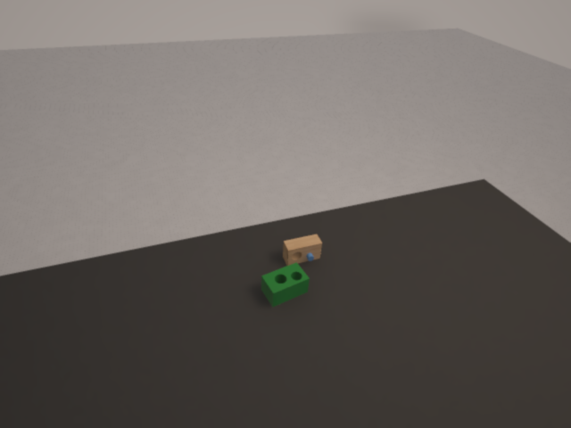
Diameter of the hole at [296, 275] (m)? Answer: 0.021 metres
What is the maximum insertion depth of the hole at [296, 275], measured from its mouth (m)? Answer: 0.018 metres
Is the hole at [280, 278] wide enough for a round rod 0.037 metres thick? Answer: no
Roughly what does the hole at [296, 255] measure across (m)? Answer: 0.023 metres
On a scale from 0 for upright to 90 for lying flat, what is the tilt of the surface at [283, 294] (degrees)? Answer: 1 degree
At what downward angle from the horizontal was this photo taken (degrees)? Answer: 39 degrees
